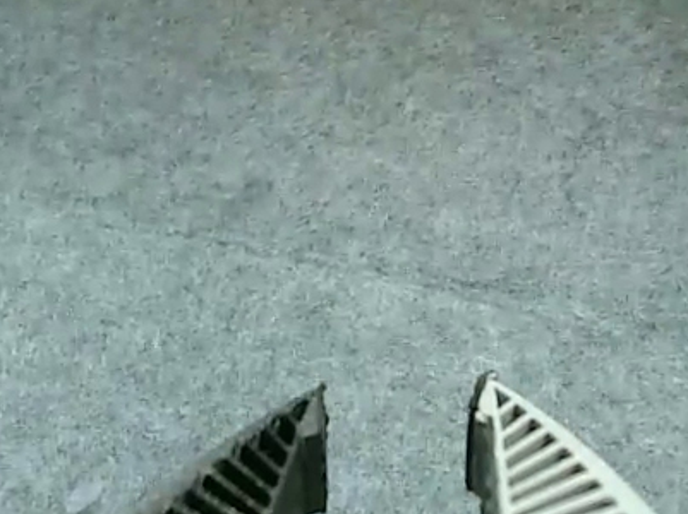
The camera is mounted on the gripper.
1. How far is the surface at (131, 124) from where the picture was taken in inches? No need to be exact. Spell it out.
sixteen inches
2. the depth at the surface at (19, 490) in inches? No need to be exact. Spell it out.
thirteen inches
3. Give me the difference in range between the surface at (36, 251) and the surface at (584, 143), the first being farther. [inches] No need to be exact. Spell it out.
two inches
4. Is the surface at (256, 196) more distant from the camera than 6 inches? Reply YES or NO.
YES
5. For the log: distance between the surface at (256, 196) and the surface at (584, 143) in inches? No need to be exact. Spell it out.
six inches
6. Give an estimate of the distance between the surface at (131, 124) and the surface at (19, 490). [inches] No need to be exact. Spell it out.
seven inches
7. How far is the surface at (48, 355) from me, looking through this camera in inches? No need to be exact. Spell it out.
fourteen inches
8. does the surface at (237, 273) sit further than 27 inches away from the lens
Reply YES or NO.
NO
